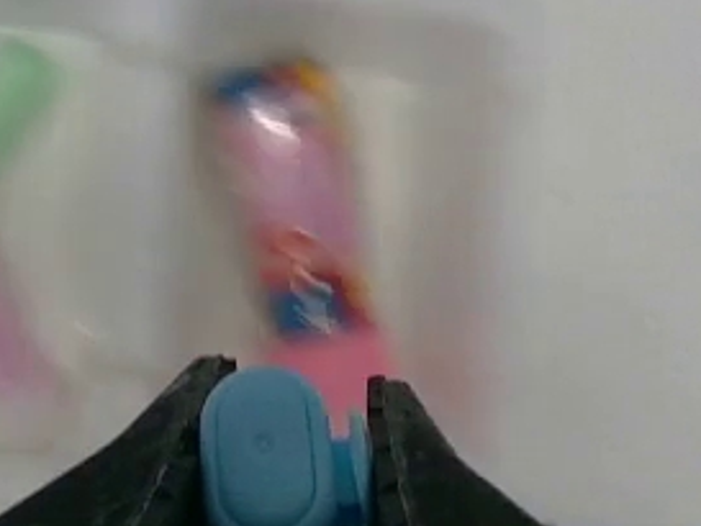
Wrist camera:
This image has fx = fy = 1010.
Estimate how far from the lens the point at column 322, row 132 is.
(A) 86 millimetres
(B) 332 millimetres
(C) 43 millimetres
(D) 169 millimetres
(B)

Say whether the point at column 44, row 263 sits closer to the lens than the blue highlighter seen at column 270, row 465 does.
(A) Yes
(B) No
(B)

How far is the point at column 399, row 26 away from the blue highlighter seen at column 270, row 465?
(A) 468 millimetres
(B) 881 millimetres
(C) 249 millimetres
(C)

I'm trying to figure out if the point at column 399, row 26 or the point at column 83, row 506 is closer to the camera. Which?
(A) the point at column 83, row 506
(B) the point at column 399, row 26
(A)

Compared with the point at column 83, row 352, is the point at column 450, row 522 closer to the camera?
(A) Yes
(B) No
(A)

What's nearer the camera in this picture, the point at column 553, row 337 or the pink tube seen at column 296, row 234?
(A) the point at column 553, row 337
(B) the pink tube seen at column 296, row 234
(B)

